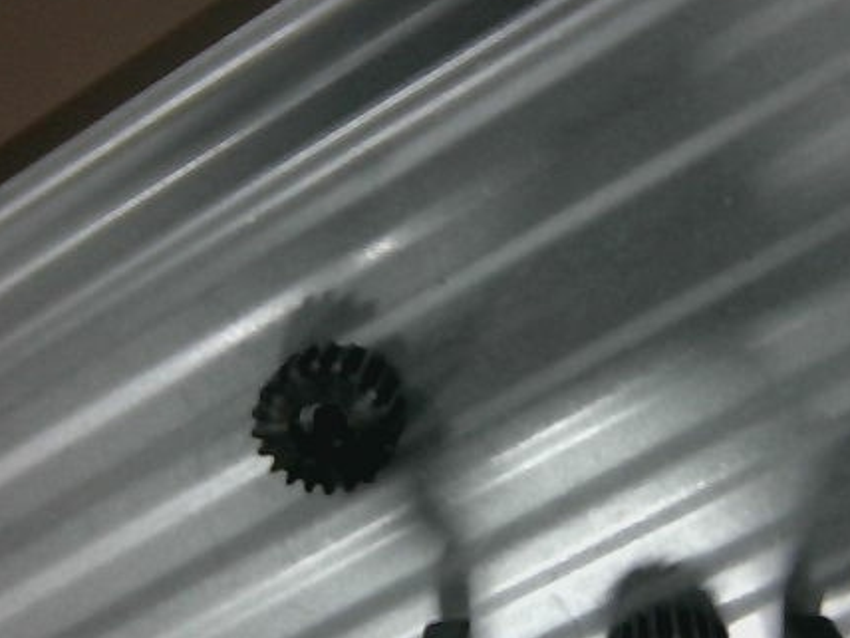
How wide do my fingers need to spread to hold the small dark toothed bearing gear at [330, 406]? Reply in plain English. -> I'd say 0.8 in.
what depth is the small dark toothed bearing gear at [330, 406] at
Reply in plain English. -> Depth: 5.4 in.
